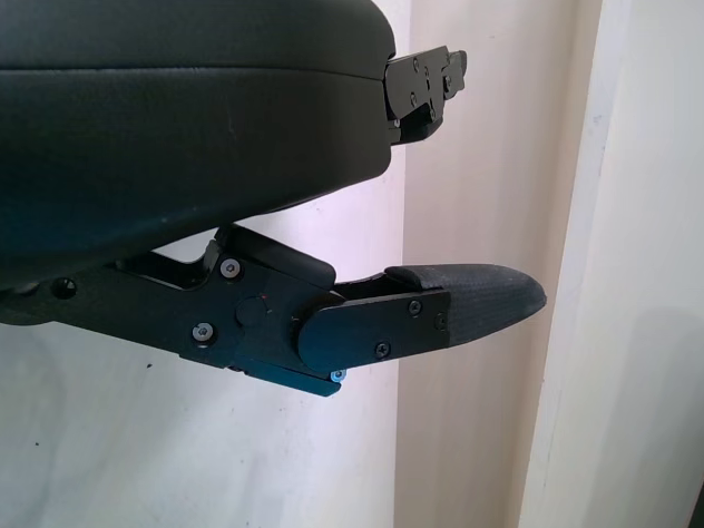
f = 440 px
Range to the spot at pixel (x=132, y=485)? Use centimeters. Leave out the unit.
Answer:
17.3
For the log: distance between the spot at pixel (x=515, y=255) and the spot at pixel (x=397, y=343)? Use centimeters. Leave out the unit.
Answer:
49.0
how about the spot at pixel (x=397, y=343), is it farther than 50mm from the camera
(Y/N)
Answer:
Y
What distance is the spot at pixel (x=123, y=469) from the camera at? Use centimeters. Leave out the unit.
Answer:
16.8
